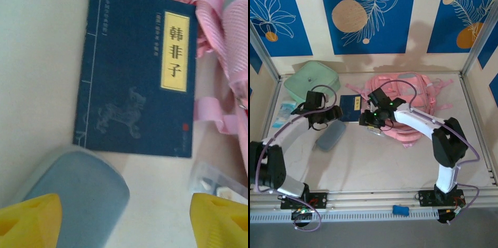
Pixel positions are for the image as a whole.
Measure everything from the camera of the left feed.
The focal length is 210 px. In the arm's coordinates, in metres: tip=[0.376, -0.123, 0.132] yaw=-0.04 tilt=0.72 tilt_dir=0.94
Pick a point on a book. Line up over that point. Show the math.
Book: at (132, 106)
Where the gripper would land: (82, 183)
Gap right in the picture ≈ 0.057 m
Gap up in the picture ≈ 0.071 m
Picture right, in the arm's axes = (cos(yaw), sin(yaw)) = (cos(-0.04), sin(-0.04)) = (0.999, -0.040)
Picture up, in the arm's axes = (-sin(yaw), cos(yaw)) = (0.040, 0.999)
Move = gap right × picture right + gap up × picture up = 0.057 × (0.999, -0.040) + 0.071 × (0.040, 0.999) = (0.060, 0.069) m
New position = tip + move = (0.376, -0.123) + (0.060, 0.069) = (0.436, -0.054) m
Length of the move = √(0.060² + 0.069²) = 0.091 m
Lined up before moving (within 0.02 m)? 0.091 ≥ 0.02, so no
